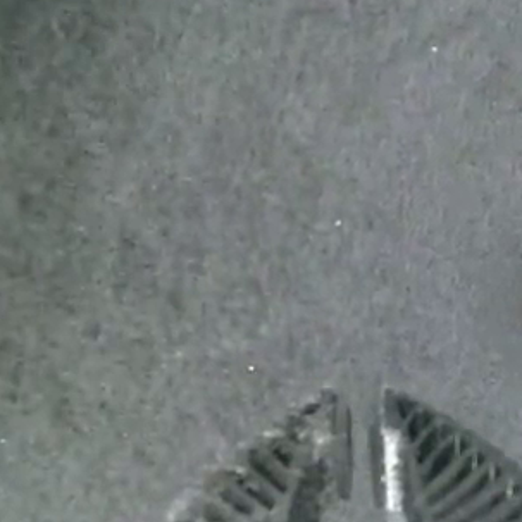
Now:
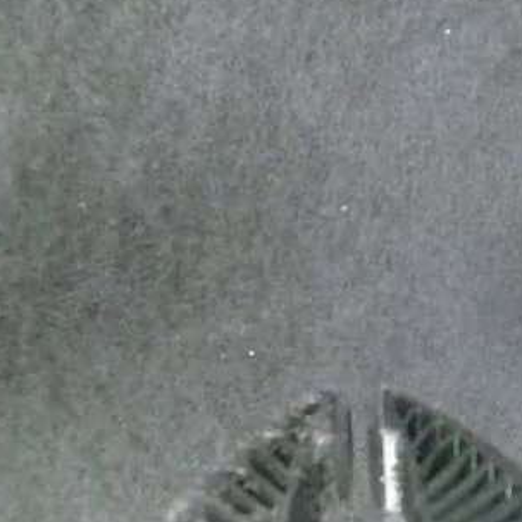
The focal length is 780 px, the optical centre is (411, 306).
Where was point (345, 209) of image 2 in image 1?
[339, 224]
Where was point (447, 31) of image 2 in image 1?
[433, 49]
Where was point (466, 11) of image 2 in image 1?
[451, 28]
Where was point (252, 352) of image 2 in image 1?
[252, 367]
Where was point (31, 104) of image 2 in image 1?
[31, 131]
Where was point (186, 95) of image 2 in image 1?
[182, 118]
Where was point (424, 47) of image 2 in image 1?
[411, 64]
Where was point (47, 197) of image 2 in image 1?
[47, 221]
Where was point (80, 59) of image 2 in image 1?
[77, 86]
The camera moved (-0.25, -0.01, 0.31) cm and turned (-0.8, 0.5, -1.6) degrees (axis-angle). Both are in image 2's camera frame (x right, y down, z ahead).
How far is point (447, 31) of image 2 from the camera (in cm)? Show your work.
In image 1: (433, 49)
Lens distortion: small
With the camera's turn undone = (433, 49) rotated by (0.8, -0.5, 1.6) degrees = (434, 38)
Disparity in x = 434 - 447 = -13 px
Pixels from centre = 434 - 411 = 23 px
Depth = (focal length * move right - pixels from centre * move ahead) / disparity = (780 * (-0.25) - 23 * 0.31) / (-13) = (-195 - 7.13) / (-13) = -202.13 / (-13) = 15.5 cm
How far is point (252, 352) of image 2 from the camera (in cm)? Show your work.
In image 1: (252, 367)
Lens distortion: small
With the camera's turn undone = (252, 367) rotated by (0.8, -0.5, 1.6) degrees = (244, 352)
Disparity in x = 244 - 252 = -8 px, too small to triangulate
Depth by eye ~ 17.4 cm
